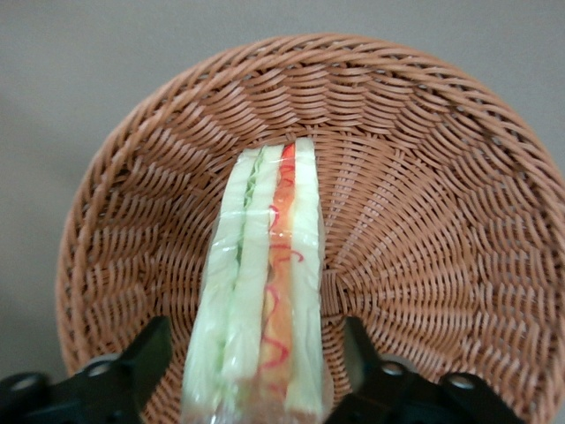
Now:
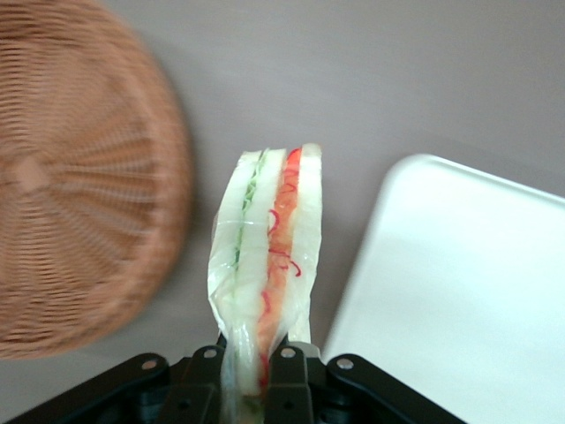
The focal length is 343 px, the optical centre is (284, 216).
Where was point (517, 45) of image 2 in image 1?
out of view
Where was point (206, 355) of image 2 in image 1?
on the gripper
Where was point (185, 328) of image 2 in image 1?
out of view
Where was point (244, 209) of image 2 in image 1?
moved
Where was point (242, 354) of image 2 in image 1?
moved
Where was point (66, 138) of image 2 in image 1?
[379, 267]
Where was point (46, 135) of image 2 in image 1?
[357, 255]
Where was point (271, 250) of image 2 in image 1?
moved
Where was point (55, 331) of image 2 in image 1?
out of view
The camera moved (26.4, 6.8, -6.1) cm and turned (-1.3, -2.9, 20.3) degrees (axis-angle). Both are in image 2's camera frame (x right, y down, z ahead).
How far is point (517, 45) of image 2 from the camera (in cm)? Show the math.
In image 1: out of view, so can't triangulate
Depth by eye ≈ 28.3 cm
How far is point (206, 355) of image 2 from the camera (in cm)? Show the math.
In image 1: it moves with the camera, so can't triangulate
Depth by eye ≈ 11.5 cm
